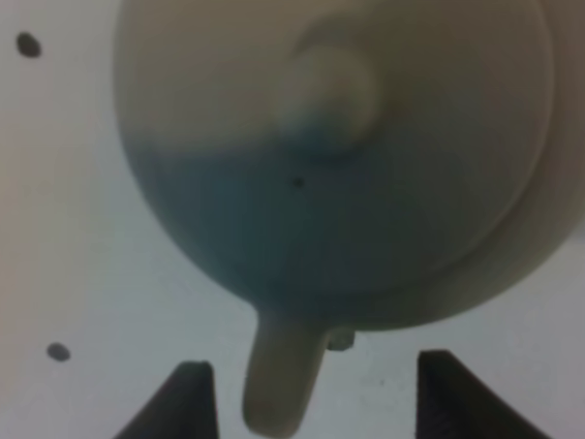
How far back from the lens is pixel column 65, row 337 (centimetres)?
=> 19.4 cm.
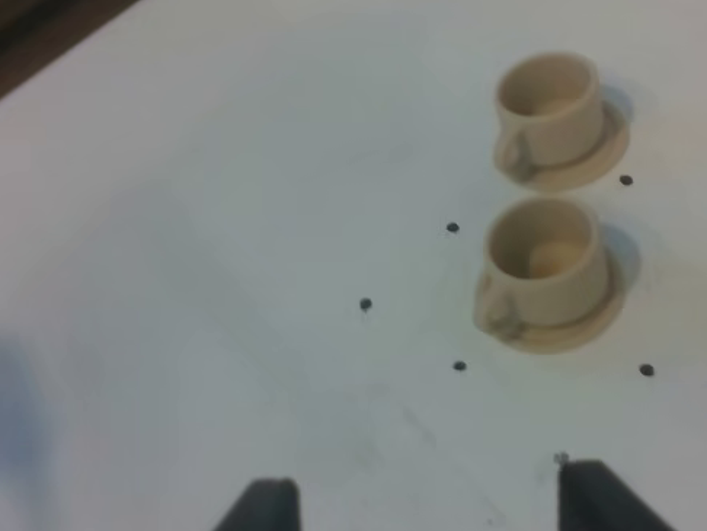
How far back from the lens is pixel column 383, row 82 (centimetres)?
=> 57.0 cm.
